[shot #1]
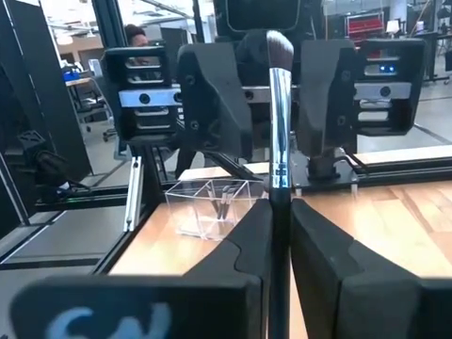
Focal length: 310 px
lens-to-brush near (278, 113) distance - 102 millimeters
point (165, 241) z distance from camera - 526 millimeters
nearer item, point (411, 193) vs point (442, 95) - point (411, 193)
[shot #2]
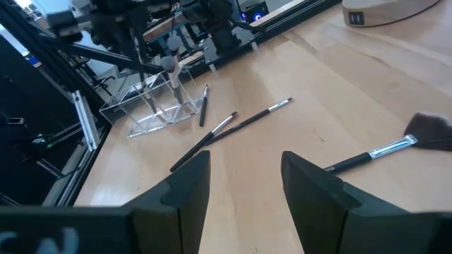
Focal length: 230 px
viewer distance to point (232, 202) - 246 millimeters
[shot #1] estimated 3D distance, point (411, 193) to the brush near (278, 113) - 545 millimeters
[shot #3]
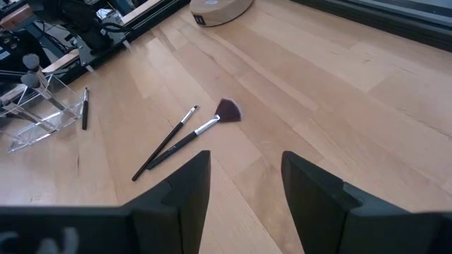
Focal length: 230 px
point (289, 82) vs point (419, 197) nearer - point (419, 197)
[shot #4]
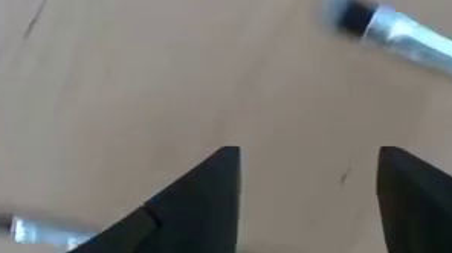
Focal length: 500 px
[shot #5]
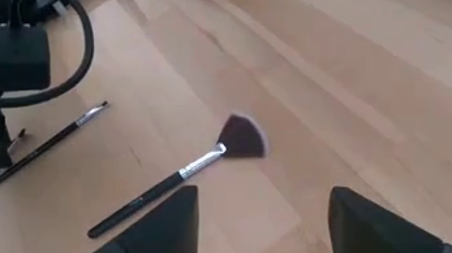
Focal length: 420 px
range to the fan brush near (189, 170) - 325 millimeters
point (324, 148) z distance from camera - 302 millimeters
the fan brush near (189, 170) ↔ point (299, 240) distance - 103 millimeters
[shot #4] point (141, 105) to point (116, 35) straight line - 22 millimeters
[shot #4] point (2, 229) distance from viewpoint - 153 millimeters
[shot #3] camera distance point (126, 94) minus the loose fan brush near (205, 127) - 126 millimeters
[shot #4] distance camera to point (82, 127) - 148 millimeters
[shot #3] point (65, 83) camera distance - 565 millimeters
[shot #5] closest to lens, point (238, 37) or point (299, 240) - point (299, 240)
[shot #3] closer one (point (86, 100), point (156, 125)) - point (156, 125)
